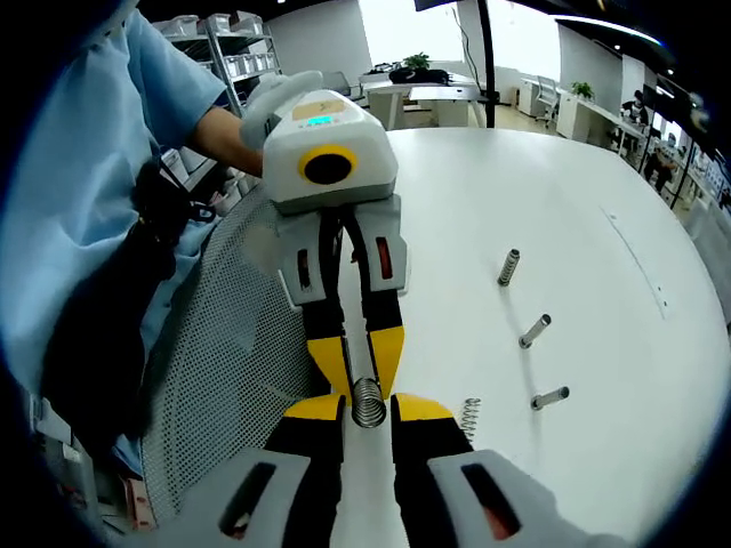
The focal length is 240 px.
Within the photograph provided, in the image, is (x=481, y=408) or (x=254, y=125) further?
(x=481, y=408)

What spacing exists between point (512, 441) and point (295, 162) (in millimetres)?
287

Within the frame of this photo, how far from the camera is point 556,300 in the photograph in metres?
0.25

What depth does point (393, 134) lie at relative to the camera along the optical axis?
63.9 centimetres

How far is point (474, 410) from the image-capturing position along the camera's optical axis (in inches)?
7.92

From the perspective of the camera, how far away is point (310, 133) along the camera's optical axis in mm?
88

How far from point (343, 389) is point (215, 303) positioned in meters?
0.16

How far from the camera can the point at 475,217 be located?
36.0cm

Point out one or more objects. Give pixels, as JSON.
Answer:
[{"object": "mesh chair", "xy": [229, 377]}]

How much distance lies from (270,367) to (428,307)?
19.4 centimetres

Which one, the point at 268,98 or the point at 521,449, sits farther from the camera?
the point at 521,449

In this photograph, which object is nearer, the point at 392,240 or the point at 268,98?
the point at 268,98

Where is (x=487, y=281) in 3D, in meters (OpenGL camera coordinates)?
(0.152, 0.002, -0.287)

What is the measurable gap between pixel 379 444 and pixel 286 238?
204 millimetres

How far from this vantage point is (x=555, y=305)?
24.5 cm

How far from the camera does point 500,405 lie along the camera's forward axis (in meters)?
0.20

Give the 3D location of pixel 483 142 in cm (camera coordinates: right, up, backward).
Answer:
(32.4, 40.2, -54.5)

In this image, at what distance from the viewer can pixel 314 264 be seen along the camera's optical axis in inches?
5.64
